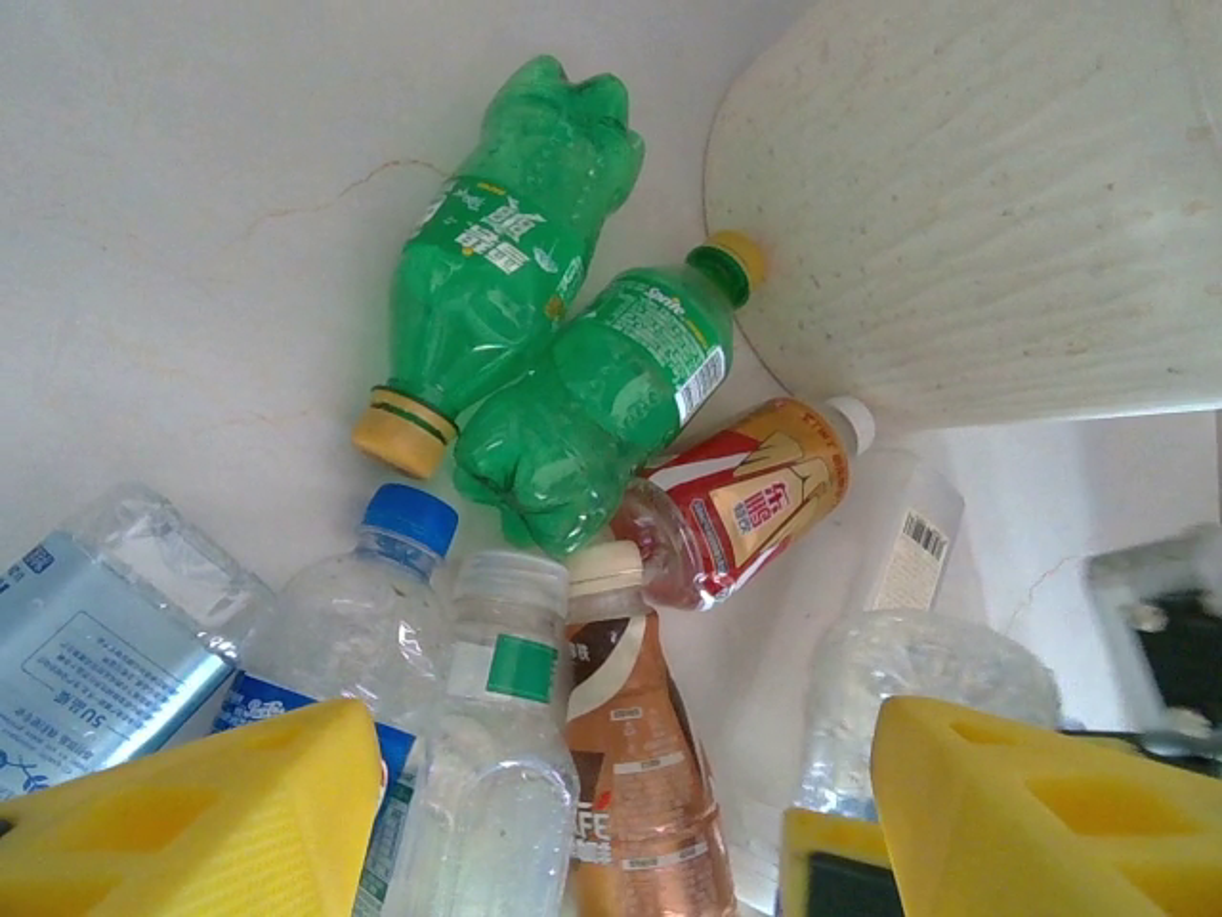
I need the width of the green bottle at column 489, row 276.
5.6 cm

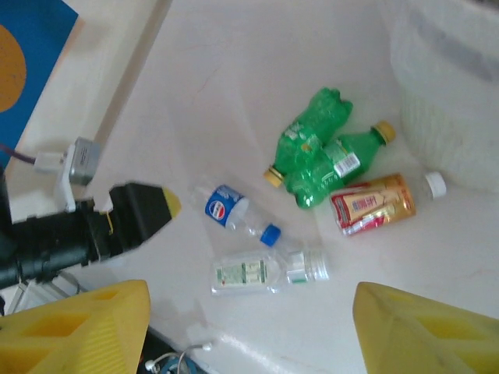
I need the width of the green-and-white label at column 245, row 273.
2.8 cm

